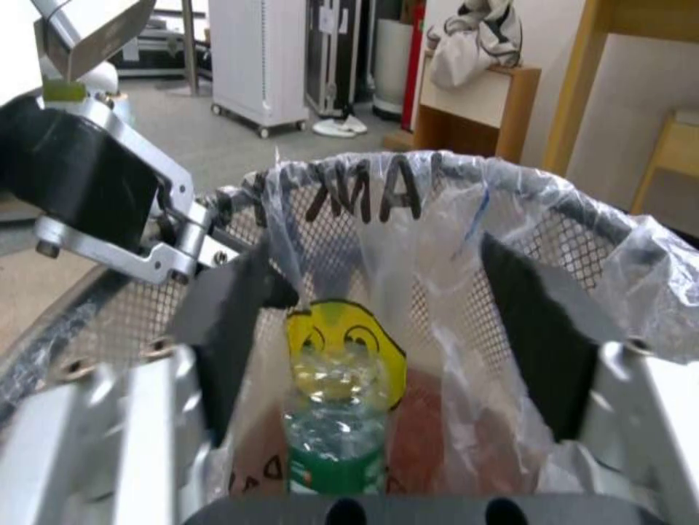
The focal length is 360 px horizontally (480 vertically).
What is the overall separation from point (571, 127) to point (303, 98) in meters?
1.350

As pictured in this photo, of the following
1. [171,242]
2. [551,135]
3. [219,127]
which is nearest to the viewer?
[171,242]

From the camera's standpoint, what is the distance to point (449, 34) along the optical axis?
1452 mm

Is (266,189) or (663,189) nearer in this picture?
(266,189)

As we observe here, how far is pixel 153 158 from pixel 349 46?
7.824ft

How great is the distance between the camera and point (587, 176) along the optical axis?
1619 mm

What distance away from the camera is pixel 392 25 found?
93.53 inches

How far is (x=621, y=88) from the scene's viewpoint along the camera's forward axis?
4.864 feet

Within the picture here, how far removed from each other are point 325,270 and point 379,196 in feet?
0.150

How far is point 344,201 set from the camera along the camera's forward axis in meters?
0.206

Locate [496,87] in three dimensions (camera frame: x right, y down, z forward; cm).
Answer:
(54.3, -48.5, 133.0)

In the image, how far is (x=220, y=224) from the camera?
18.6 cm

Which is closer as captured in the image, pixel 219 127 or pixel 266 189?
pixel 266 189

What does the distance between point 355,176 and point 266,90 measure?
1.821 meters

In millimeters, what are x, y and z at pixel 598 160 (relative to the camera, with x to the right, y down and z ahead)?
(1105, -335, 1579)

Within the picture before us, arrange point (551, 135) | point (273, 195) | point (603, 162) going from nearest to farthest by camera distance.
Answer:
point (273, 195)
point (551, 135)
point (603, 162)

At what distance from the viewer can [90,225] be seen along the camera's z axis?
12.7 cm

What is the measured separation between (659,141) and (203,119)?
219.7 centimetres

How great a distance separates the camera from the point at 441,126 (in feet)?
5.545

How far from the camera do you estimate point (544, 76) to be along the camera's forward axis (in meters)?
1.617

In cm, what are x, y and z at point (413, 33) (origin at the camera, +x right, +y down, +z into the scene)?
(39.9, -109.9, 228.9)

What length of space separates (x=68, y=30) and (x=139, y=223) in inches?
2.48
